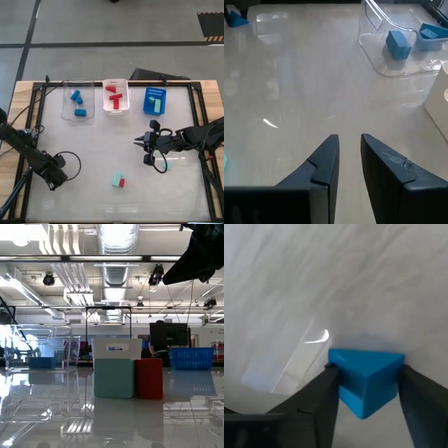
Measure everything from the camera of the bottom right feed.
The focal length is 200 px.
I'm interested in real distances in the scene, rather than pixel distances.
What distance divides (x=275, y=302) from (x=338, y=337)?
0.04 m

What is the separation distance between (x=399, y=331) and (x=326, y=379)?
45 mm

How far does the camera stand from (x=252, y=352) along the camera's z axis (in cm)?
12.1

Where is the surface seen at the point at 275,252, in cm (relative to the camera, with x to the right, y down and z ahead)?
(-2.6, -3.6, 8.9)

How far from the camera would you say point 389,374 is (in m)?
0.10

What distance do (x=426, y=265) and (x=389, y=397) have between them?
0.224 feet

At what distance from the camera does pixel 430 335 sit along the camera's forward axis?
9.9 centimetres

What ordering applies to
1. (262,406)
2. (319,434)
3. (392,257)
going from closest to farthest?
(319,434) < (392,257) < (262,406)

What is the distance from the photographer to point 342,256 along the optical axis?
0.09 m

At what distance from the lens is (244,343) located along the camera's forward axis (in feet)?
0.39

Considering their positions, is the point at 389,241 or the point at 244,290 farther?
the point at 244,290

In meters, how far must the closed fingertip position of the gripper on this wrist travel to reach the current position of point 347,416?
0.05

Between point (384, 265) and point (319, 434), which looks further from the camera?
point (384, 265)

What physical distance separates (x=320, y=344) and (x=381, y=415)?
0.07m

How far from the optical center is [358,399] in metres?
0.10

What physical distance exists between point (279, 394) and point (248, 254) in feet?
0.29

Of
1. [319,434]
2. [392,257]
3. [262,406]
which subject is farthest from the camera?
[262,406]

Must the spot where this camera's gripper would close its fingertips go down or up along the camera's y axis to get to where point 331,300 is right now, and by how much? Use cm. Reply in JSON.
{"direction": "up", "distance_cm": 3.7}

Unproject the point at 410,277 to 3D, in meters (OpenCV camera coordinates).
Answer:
(0.033, -0.026, 0.086)

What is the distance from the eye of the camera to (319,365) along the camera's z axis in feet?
0.39

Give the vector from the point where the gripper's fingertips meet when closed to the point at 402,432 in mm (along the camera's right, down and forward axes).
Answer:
(31, 51, 35)

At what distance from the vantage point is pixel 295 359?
0.392 ft

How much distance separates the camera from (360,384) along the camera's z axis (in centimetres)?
9.4

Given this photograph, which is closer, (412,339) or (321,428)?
(321,428)

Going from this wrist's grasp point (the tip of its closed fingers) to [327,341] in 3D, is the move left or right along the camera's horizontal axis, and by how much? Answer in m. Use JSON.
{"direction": "left", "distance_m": 0.023}

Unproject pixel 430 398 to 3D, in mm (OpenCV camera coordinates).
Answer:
(33, 21, 66)

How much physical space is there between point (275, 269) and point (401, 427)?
130mm
